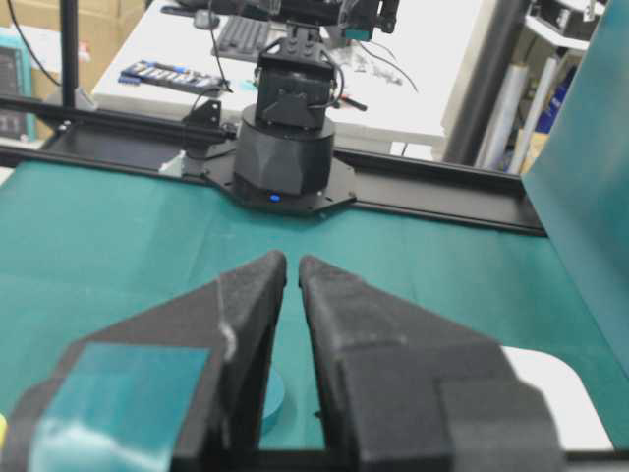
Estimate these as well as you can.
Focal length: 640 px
* **point column 286, row 235 camera depth:** 75.8 centimeters.
* **point column 600, row 304 camera depth:** 71.0 centimeters.
* **point column 296, row 416 camera depth:** 51.0 centimeters.
* **point column 149, row 284 camera depth:** 62.9 centimeters.
* **point column 264, row 147 camera depth:** 78.7 centimeters.
* **point column 343, row 283 camera depth:** 12.2 centimeters.
